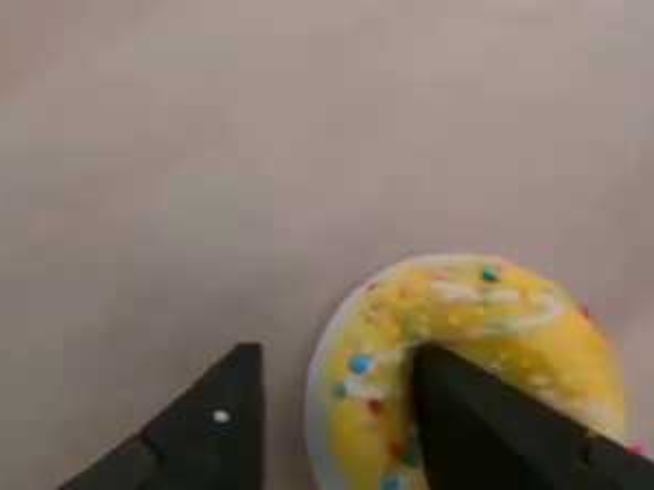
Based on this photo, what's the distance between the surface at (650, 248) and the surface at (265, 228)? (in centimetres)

7.1

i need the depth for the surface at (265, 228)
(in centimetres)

11.9

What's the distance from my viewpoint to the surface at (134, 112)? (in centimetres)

11.7

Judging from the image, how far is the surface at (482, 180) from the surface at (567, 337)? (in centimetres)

3.4

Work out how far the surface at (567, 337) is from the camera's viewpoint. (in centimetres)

10.7

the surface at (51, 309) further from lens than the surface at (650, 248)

No.

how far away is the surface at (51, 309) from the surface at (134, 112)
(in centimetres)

3.5

